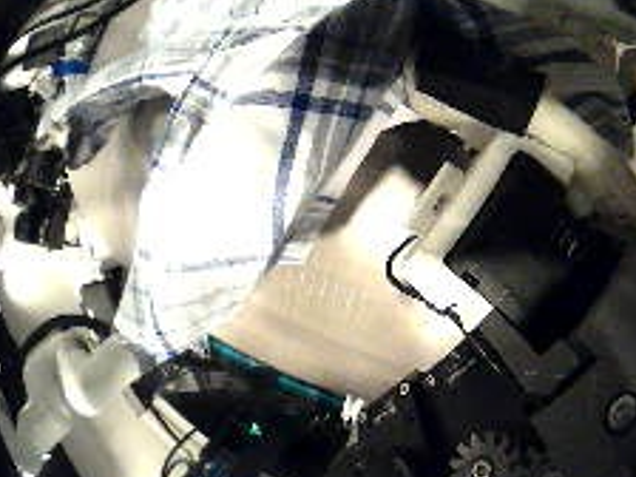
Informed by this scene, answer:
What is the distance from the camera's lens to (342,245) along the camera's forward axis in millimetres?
148

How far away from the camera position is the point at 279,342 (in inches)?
7.87

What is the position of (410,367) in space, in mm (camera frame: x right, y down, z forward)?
(75, 106, 147)

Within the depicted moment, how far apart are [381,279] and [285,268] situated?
78 millimetres

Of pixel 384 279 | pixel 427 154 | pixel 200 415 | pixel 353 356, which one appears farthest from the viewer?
pixel 200 415

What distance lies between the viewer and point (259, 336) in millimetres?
211

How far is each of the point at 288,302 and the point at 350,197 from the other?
10.5 cm

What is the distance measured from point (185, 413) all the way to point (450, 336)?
0.493 m

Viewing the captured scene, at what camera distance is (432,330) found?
0.437 feet

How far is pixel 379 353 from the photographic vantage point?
156 millimetres

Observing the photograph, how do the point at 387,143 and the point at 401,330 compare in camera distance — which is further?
the point at 401,330

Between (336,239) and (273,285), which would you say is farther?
(273,285)

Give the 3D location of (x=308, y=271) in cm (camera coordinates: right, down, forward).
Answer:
(-0.8, 2.5, 16.6)

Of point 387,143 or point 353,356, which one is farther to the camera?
point 353,356

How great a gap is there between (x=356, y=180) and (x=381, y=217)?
29 millimetres

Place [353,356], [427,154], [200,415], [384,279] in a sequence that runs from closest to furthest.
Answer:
1. [427,154]
2. [384,279]
3. [353,356]
4. [200,415]

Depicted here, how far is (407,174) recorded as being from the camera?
0.395 ft

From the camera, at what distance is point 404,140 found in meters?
0.116

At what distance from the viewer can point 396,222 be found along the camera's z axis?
0.129 metres

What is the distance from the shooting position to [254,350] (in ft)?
0.730

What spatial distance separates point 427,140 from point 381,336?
142 mm

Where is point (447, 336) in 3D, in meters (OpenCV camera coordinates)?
(0.093, 0.071, 0.129)
